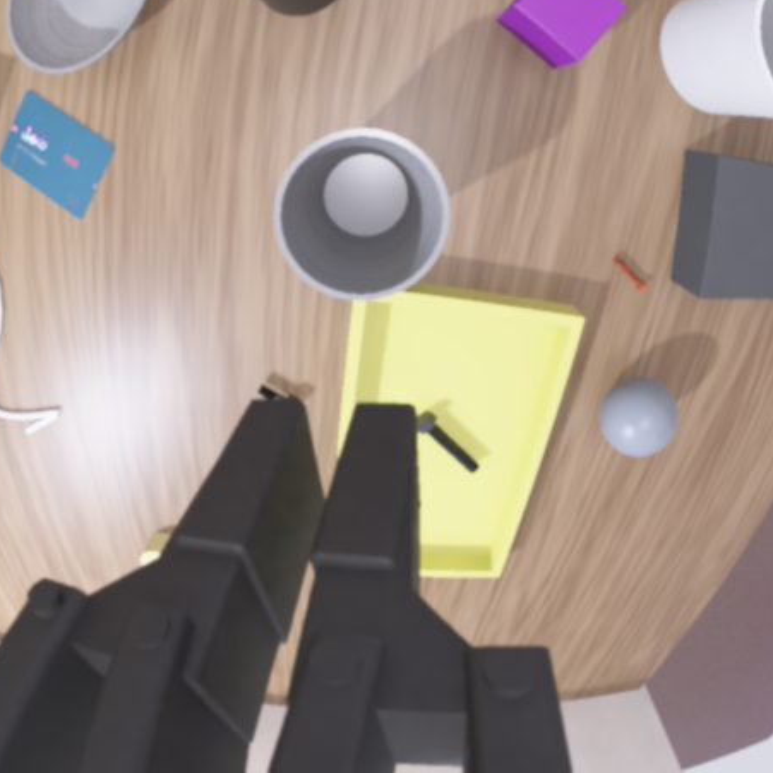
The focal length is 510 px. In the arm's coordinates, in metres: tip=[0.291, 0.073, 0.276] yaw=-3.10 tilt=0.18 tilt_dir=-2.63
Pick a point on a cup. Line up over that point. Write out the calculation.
Cup: pixel (362, 215)
Going straight down, the gripper lands at: (366, 216)
Gap right in the picture ≈ -0.003 m
Gap up in the picture ≈ 0.001 m
Picture right, in the arm's axes = (cos(yaw), sin(yaw)) = (cos(-3.10), sin(-3.10)) = (-0.999, -0.042)
Picture up, in the arm's axes = (-sin(yaw), cos(yaw)) = (0.042, -0.999)
Move = gap right × picture right + gap up × picture up = -0.003 × (-0.999, -0.042) + 0.001 × (0.042, -0.999) = (0.003, -0.001) m
Target = tip + move = (0.291, 0.073) + (0.003, -0.001) = (0.294, 0.072) m
Length of the move = √(0.003² + (-0.001)²) = 0.003 m
Lined up before the move (within 0.02 m)? 0.003 < 0.02, so yes
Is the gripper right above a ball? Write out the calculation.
Ball: pixel (638, 415)
Going straight down, the gripper lands at: (366, 216)
Gap right in the picture ≈ 0.167 m
Gap up in the picture ≈ -0.122 m
Picture right, in the arm's axes = (cos(yaw), sin(yaw)) = (cos(-3.10), sin(-3.10)) = (-0.999, -0.042)
Picture up, in the arm's axes = (-sin(yaw), cos(yaw)) = (0.042, -0.999)
Move = gap right × picture right + gap up × picture up = 0.167 × (-0.999, -0.042) + (-0.122) × (0.042, -0.999) = (-0.172, 0.115) m
Target = tip + move = (0.291, 0.073) + (-0.172, 0.115) = (0.119, 0.188) m
Length of the move = √((-0.172)² + 0.115²) = 0.207 m
Lined up (within 0.02 m)? 0.207 ≥ 0.02, so no
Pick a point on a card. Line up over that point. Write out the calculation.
Card: pixel (55, 155)
Going straight down, the gripper lands at: (366, 216)
Gap right in the picture ≈ -0.202 m
Gap up in the picture ≈ 0.062 m
Picture right, in the arm's axes = (cos(yaw), sin(yaw)) = (cos(-3.10), sin(-3.10)) = (-0.999, -0.042)
Picture up, in the arm's axes = (-sin(yaw), cos(yaw)) = (0.042, -0.999)
Move = gap right × picture right + gap up × picture up = -0.202 × (-0.999, -0.042) + 0.062 × (0.042, -0.999) = (0.204, -0.053) m
Target = tip + move = (0.291, 0.073) + (0.204, -0.053) = (0.495, 0.020) m
Length of the move = √(0.204² + (-0.053)²) = 0.211 m
Lined up before the move (within 0.02 m)? 0.211 ≥ 0.02, so no
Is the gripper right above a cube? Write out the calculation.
Cube: pixel (563, 12)
Going straight down, the gripper lands at: (366, 216)
Gap right in the picture ≈ 0.101 m
Gap up in the picture ≈ 0.114 m
Picture right, in the arm's axes = (cos(yaw), sin(yaw)) = (cos(-3.10), sin(-3.10)) = (-0.999, -0.042)
Picture up, in the arm's axes = (-sin(yaw), cos(yaw)) = (0.042, -0.999)
Move = gap right × picture right + gap up × picture up = 0.101 × (-0.999, -0.042) + 0.114 × (0.042, -0.999) = (-0.096, -0.118) m
Target = tip + move = (0.291, 0.073) + (-0.096, -0.118) = (0.195, -0.045) m
Length of the move = √((-0.096)² + (-0.118)²) = 0.152 m
Lined up (within 0.02 m)? 0.152 ≥ 0.02, so no
